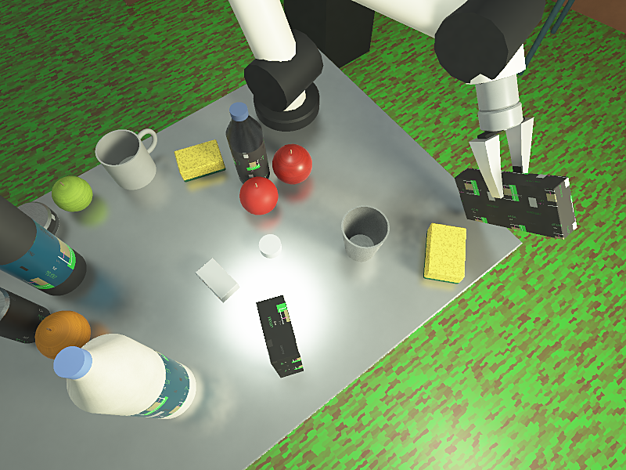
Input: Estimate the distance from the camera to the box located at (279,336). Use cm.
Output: 56.3 cm
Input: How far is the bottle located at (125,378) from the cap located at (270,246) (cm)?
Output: 36.8 cm
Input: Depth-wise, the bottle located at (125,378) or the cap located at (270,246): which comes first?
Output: the bottle
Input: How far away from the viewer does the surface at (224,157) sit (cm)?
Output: 89.2 cm
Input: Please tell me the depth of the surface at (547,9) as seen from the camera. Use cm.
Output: 235.8 cm
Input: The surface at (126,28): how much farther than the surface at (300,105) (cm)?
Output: 142.4 cm
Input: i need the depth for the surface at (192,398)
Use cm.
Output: 68.7 cm
